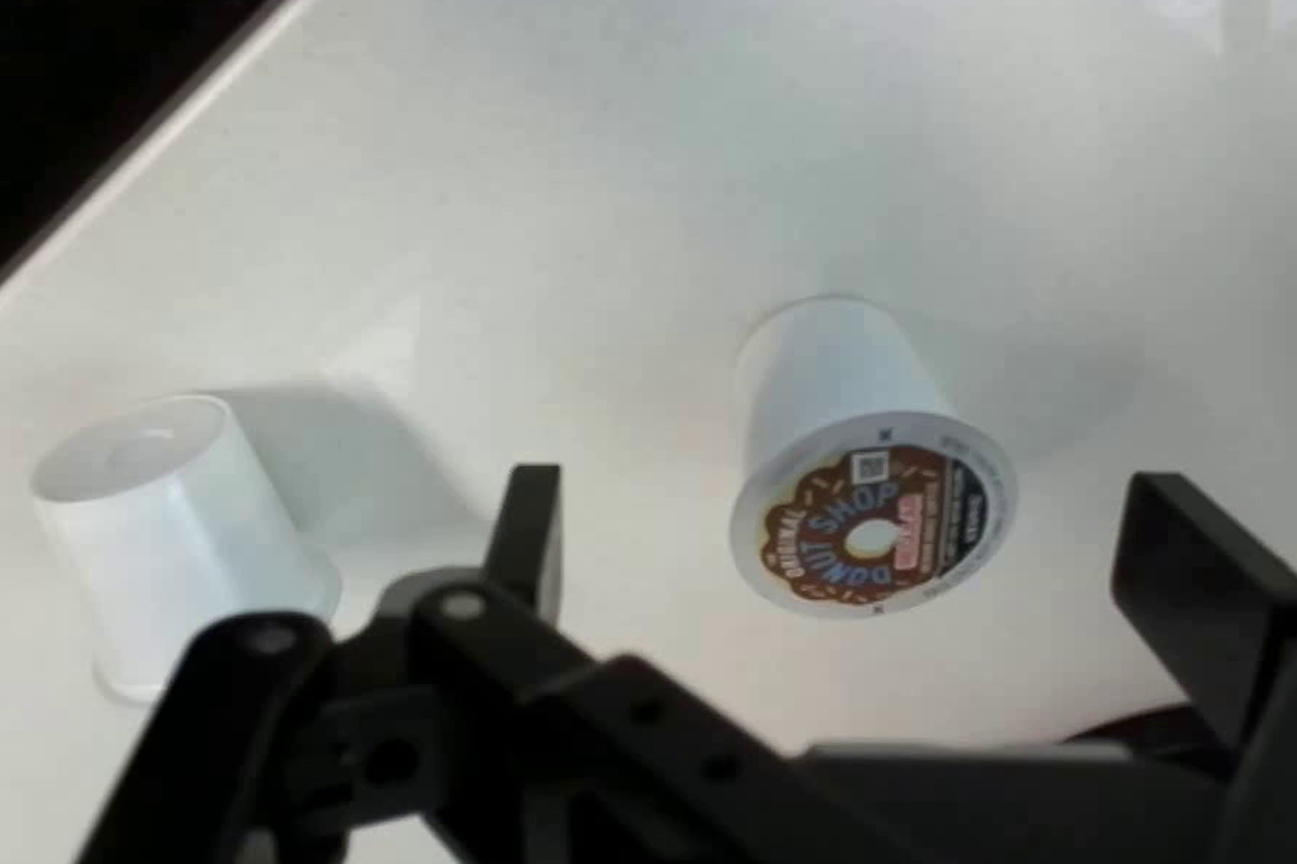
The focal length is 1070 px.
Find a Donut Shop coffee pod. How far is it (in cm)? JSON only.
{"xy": [873, 506], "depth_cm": 18.0}
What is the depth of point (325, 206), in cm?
19.3
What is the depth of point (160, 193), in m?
0.19
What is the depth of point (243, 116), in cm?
18.2
